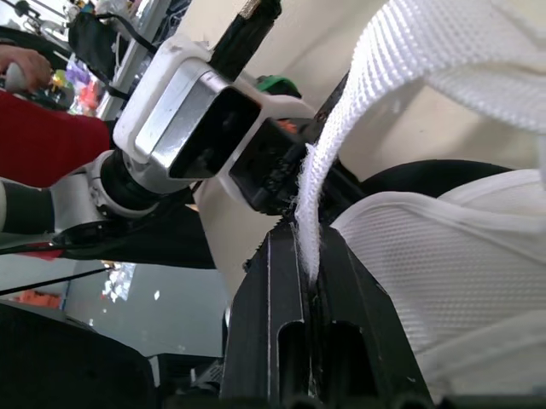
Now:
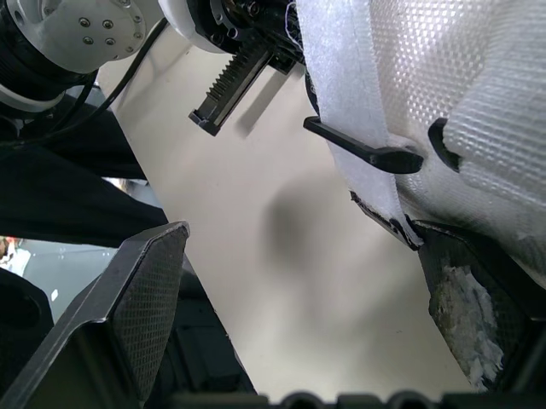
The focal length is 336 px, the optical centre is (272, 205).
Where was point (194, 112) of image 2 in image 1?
[248, 262]
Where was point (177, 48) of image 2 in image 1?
hidden
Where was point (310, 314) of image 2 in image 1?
out of view
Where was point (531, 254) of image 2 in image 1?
on the gripper
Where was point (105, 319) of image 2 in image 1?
on the gripper
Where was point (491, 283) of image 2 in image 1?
on the gripper
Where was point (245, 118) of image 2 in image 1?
hidden
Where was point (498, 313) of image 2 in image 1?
on the gripper
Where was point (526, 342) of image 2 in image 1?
on the gripper
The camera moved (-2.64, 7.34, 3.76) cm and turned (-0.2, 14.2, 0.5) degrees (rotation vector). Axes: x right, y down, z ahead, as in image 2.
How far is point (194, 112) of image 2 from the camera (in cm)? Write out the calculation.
In image 1: (248, 262)
Lens distortion: small
With the camera's turn undone = (248, 262) rotated by (0.2, -14.2, -0.5) degrees = (162, 264)
Shift in y = 264 - 112 = 152 px
Pixels from centre = 264 - 205 = 59 px
Depth = (focal length * move down - pixels from centre * move ahead) / shift = (336 * 7.34 - 59 * 3.76) / 152 = (2466.24 - 221.84) / 152 = 2244.4 / 152 = 14.8 cm
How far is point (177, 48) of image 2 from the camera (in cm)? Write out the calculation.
In image 1: hidden, so can't triangulate
Depth ~ 24.1 cm
